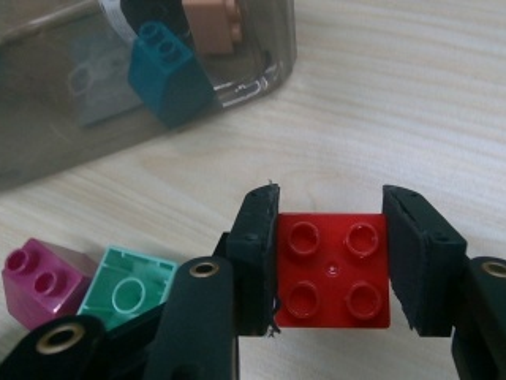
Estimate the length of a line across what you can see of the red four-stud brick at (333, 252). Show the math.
Real size: about 2.9 cm
Endpoints: (332, 326), (334, 212)
Apparent size = sqrt((334 - 332)^2 + (326 - 212)^2) = 114 px
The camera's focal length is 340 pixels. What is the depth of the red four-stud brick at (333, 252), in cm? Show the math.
Depth = focal length * real size / apparent size = 340 * 2.9 / 114 = 8.6 cm
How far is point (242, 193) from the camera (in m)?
0.164
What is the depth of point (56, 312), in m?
0.123
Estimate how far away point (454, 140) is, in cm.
16.2
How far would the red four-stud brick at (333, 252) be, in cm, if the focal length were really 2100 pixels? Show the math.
Depth = focal length * real size / apparent size = 2100 * 2.9 / 114 = 53.4 cm
